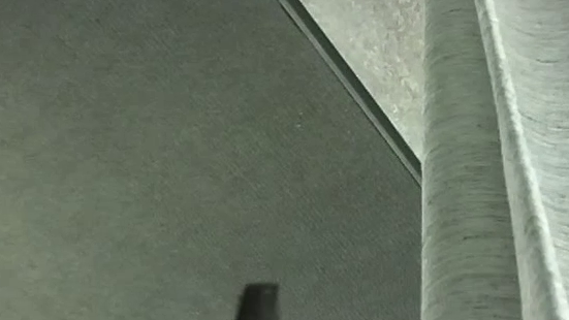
What's the 3D distance the point at (145, 3) to the point at (35, 74) (metres)?
=> 0.34 metres.
Which sits closer to the camera, the point at (344, 34) or the point at (85, 178), in this frame?
=> The point at (344, 34).
Is distance camera to the point at (145, 3) smaller than 0.87 metres? Reply YES or NO.
=> NO.
what is distance of the point at (35, 74) to the camera
[metres]
=> 1.82 metres.
Measure the point at (289, 290) to the point at (10, 177), straight line. [metres]
=> 0.77 metres.
the depth at the point at (10, 177) (metres)?
=> 1.97 metres.
Kindly provide the distance between the point at (85, 178) and the point at (87, 251). [metres]
=> 0.23 metres.
